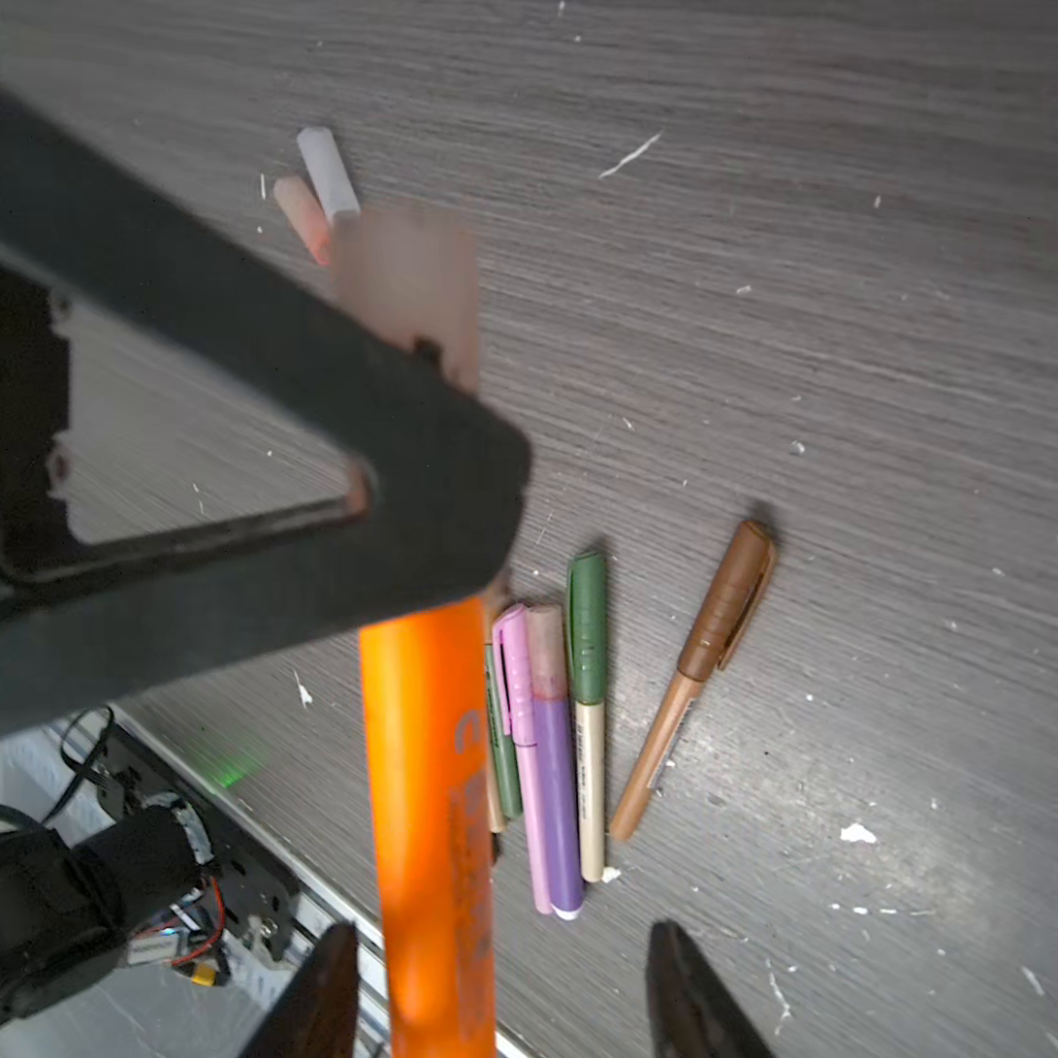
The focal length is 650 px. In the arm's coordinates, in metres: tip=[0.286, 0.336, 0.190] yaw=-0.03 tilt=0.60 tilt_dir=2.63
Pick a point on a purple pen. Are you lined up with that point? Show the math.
Purple pen: at (544, 618)
Going straight down, the gripper lands at: (523, 952)
Error right in the image: about -0.089 m, ignoring height (the point only appears right of the landing spot because of the viewpoint)
Error up in the image: about 0.000 m
Image right, in the arm's axes = (cos(yaw), sin(yaw)) = (cos(-0.03), sin(-0.03)) = (1.000, -0.030)
Image up, in the arm's axes = (-sin(yaw), cos(yaw)) = (0.030, 1.000)
Move = error right * image right + error up * image up = -0.089 * (1.000, -0.030) + 0.000 * (0.030, 1.000) = (-0.089, 0.003) m
Target = tip + move = (0.286, 0.336) + (-0.089, 0.003) = (0.197, 0.339) m
Distance to move = sqrt((-0.089)^2 + 0.003^2) = 0.089 m
Lined up (within 0.02 m)? 0.089 >= 0.02, so no
